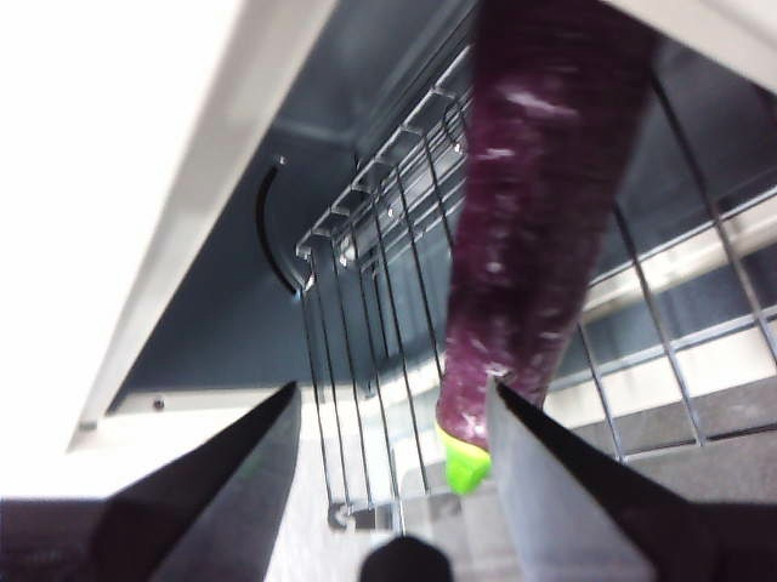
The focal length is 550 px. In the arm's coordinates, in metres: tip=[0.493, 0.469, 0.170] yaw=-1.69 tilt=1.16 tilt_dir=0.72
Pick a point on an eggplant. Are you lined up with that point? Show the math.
Eggplant: pixel (534, 218)
Going straight down, the gripper lands at: (527, 404)
Offset right in the picture ~ 0.026 m
Offset up in the picture ~ 0.043 m
Picture right, in the arm's axes = (cos(yaw), sin(yaw)) = (cos(-1.69), sin(-1.69)) = (-0.119, -0.993)
Picture up, in the arm's axes = (-sin(yaw), cos(yaw)) = (0.993, -0.119)
Move = offset right * picture right + offset up * picture up = 0.026 * (-0.119, -0.993) + 0.043 * (0.993, -0.119) = (0.040, -0.031) m
Goal = tip + move = (0.493, 0.469) + (0.040, -0.031) = (0.533, 0.438) m
Length of the move = sqrt(0.040**2 + (-0.031)**2) = 0.051 m
Lined up (within 0.02 m)? 0.051 >= 0.02, so no
